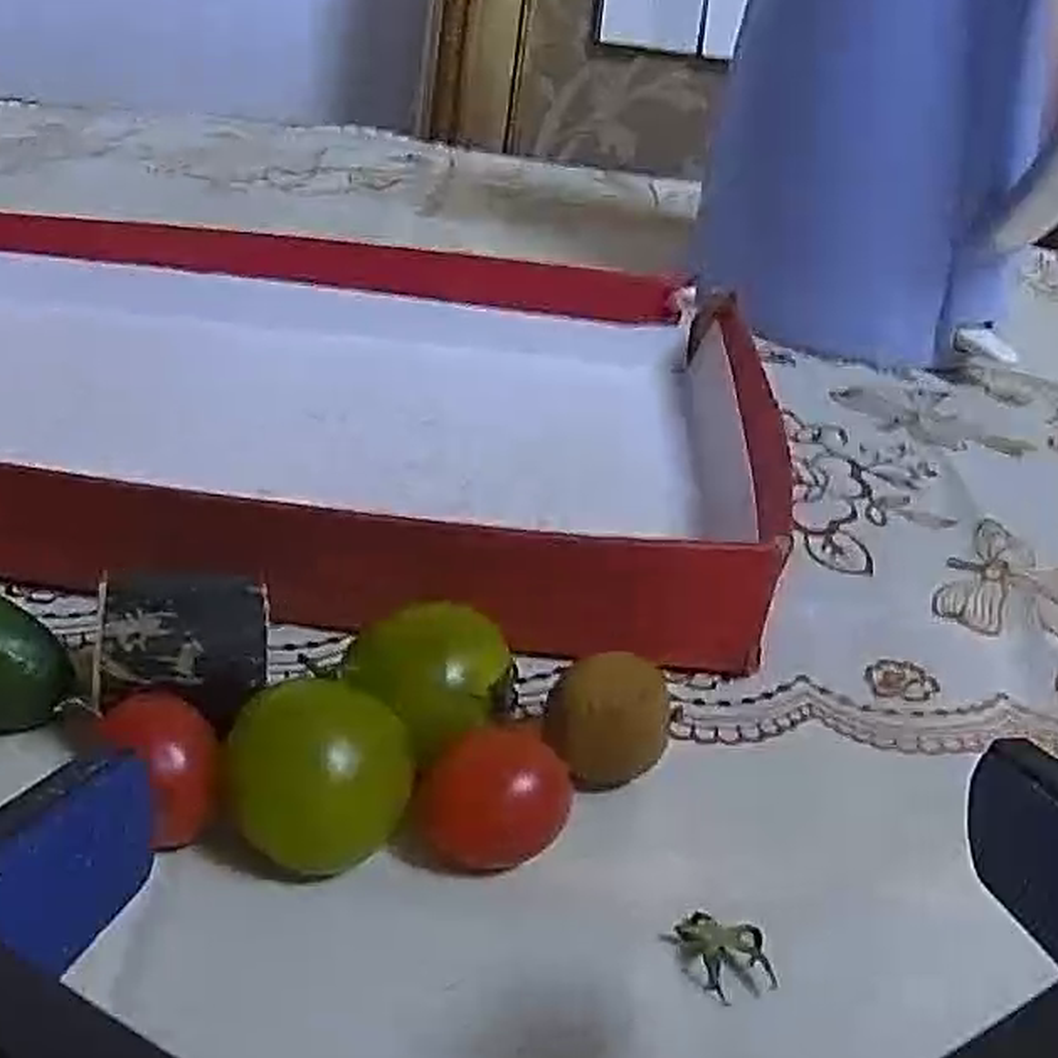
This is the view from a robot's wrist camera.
Input: If the image were flipped vertically, which would be further left, the green tomato located at (313, 762) or the blue kettle?
Output: The green tomato
Input: If someone wrongly assumed the blue kettle and the small red tomato located at (491, 801) were equally far from the camera, would they overestimate or underestimate how big the blue kettle is compared with the small red tomato located at (491, 801)?
Output: Underestimate
Input: After a horizontal flip of the picture, which one should I tell a viewer is the leftmost, the small red tomato located at (491, 801) or the blue kettle?
Output: The blue kettle
Input: Does the blue kettle fall short of being as far from the camera as the small red tomato located at (491, 801)?
Output: No
Input: Suppose a straight sweep across the picture passes the small red tomato located at (491, 801) and then the green tomato located at (313, 762). Does it end on the left or right side?
Output: Left
Input: After turning the picture upside down, would the blue kettle end up nearer the top edge than the small red tomato located at (491, 801)?
Output: No
